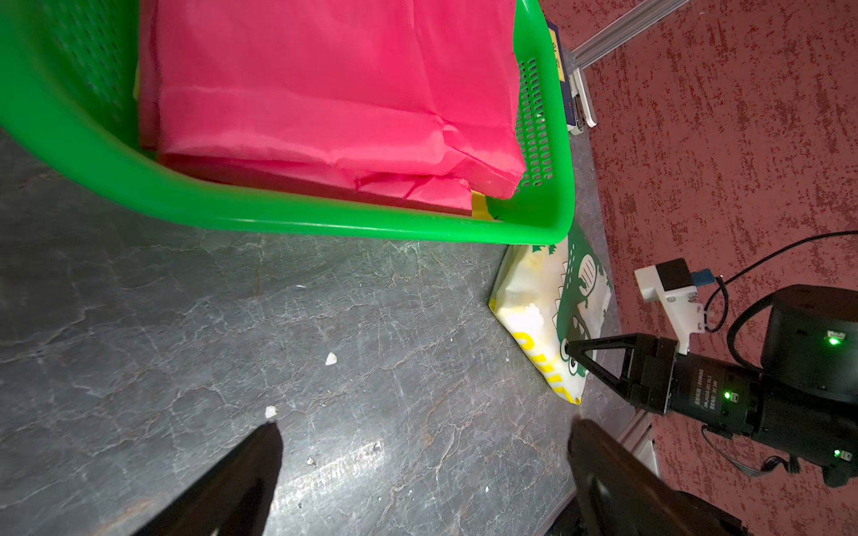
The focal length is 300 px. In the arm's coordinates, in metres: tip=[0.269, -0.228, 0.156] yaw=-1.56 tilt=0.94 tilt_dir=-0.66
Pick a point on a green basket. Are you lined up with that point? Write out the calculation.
Green basket: at (76, 131)
Going straight down, the gripper lands at: (285, 383)
Gap right in the picture ≈ -0.096 m
Gap up in the picture ≈ 0.085 m
Picture right, in the arm's axes = (cos(yaw), sin(yaw)) = (cos(-1.56), sin(-1.56)) = (0.011, -1.000)
Picture up, in the arm's axes = (-sin(yaw), cos(yaw)) = (1.000, 0.011)
Move = gap right × picture right + gap up × picture up = -0.096 × (0.011, -1.000) + 0.085 × (1.000, 0.011) = (0.084, 0.097) m
Goal = tip + move = (0.269, -0.228) + (0.084, 0.097) = (0.353, -0.131) m
Length of the move = √(0.084² + 0.097²) = 0.128 m
Lined up (within 0.02 m)? 0.128 ≥ 0.02, so no
